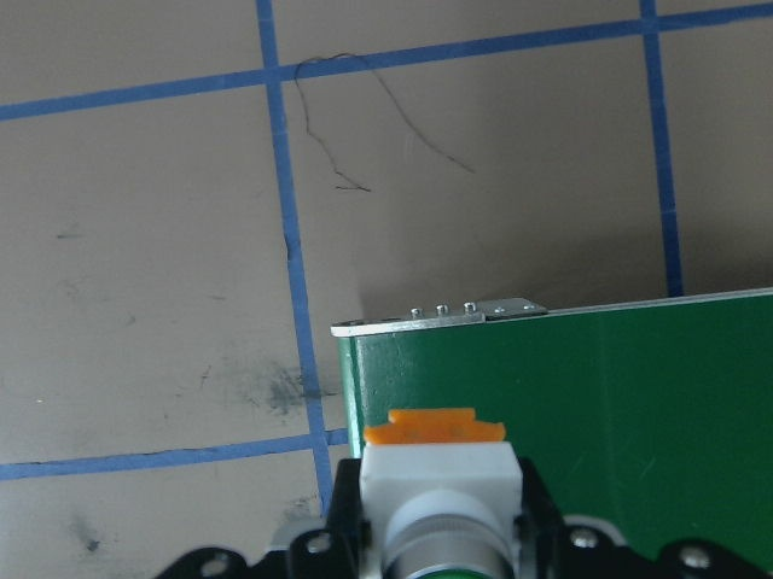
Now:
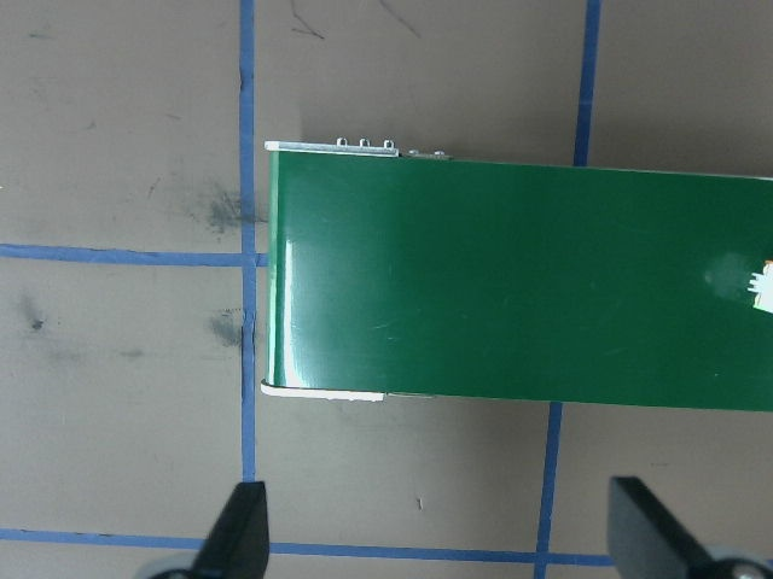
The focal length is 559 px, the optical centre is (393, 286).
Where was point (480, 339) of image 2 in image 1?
[614, 516]
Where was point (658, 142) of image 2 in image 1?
[758, 242]
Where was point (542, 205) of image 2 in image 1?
[661, 350]
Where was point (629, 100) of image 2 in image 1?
[716, 202]
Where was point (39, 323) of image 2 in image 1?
[94, 544]
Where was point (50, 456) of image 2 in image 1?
out of view
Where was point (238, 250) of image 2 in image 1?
[306, 430]
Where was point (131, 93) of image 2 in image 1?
[170, 280]
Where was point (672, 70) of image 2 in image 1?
[757, 162]
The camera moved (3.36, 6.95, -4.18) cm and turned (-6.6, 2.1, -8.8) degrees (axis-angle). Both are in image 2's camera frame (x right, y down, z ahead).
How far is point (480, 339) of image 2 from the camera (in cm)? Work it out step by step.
Same point in image 1: (614, 516)
Lens distortion: small
Corrected for the turn = (614, 516) rotated by (6.6, -2.1, 8.8) degrees = (551, 469)
Disparity in y = 469 - 339 = 130 px
Pixels from centre = 469 - 286 = 183 px
Depth = (focal length * move down - pixels from centre * move ahead) / disparity = (559 * 6.95 - 183 * (-4.18)) / 130 = (3885.05 - (-764.94)) / 130 = 4649.99 / 130 = 35.8 cm
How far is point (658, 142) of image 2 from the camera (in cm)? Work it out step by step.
Same point in image 1: (758, 242)
Lens distortion: small
Corrected for the turn = (758, 242) rotated by (6.6, -2.1, 8.8) degrees = (740, 233)
Disparity in y = 233 - 142 = 91 px
Pixels from centre = 233 - 286 = -53 px
Depth = (focal length * move down - pixels from centre * move ahead) / disparity = (559 * 6.95 - (-53) * (-4.18)) / 91 = (3885.05 - 221.54) / 91 = 3663.51 / 91 = 40.3 cm
